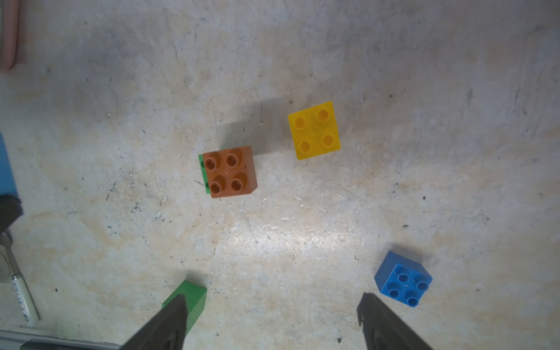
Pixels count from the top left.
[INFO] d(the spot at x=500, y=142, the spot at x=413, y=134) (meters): 0.061
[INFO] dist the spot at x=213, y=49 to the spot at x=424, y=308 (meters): 0.306
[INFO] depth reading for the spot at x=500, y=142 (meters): 0.150
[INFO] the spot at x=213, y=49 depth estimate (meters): 0.179
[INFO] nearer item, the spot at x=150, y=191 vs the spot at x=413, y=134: spot at x=413, y=134
